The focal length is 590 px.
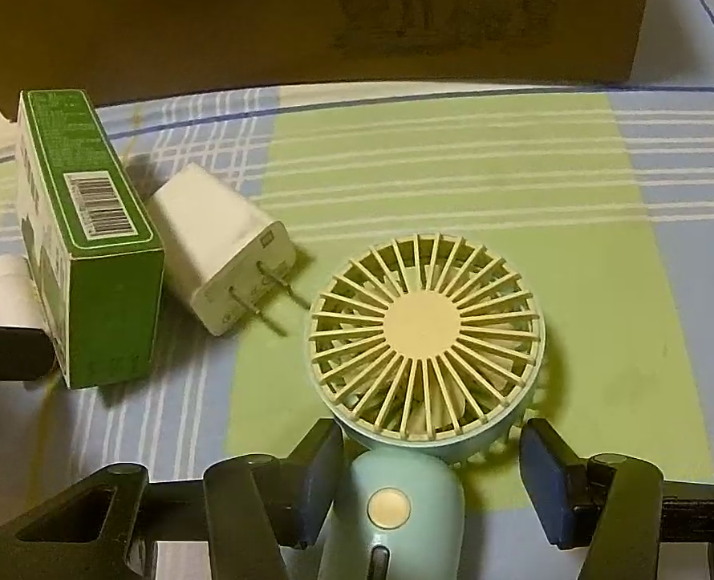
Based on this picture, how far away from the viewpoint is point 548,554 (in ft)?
0.48

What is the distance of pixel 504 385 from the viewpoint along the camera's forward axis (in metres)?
0.13

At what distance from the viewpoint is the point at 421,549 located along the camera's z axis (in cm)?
11.2

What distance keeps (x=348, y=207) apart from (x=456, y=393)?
11.2cm

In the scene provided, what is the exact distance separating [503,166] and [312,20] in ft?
0.33

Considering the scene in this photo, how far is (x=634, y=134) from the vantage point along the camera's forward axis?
22.2 centimetres

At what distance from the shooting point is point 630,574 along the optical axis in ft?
0.20

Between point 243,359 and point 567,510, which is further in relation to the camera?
point 243,359

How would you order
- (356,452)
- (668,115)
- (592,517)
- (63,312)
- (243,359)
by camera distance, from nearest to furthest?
(592,517) < (356,452) < (63,312) < (243,359) < (668,115)

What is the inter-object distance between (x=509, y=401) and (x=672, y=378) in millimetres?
77

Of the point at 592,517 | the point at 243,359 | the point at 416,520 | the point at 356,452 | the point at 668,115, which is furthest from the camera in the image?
the point at 668,115

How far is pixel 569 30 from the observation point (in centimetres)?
21.8

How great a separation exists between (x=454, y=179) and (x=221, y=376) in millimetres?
112

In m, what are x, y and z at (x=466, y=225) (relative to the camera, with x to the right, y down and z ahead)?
(0.039, -0.023, 0.212)

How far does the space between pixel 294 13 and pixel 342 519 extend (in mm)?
198

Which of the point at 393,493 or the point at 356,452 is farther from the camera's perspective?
the point at 356,452

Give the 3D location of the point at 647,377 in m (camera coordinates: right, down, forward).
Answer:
(0.089, 0.027, 0.168)

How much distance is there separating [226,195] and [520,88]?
135 mm

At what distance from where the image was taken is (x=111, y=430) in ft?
0.63

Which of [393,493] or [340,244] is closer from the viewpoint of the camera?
[393,493]

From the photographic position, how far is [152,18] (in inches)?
9.37

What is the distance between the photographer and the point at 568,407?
0.552ft

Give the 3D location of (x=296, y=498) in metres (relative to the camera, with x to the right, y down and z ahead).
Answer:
(-0.011, 0.036, 0.099)
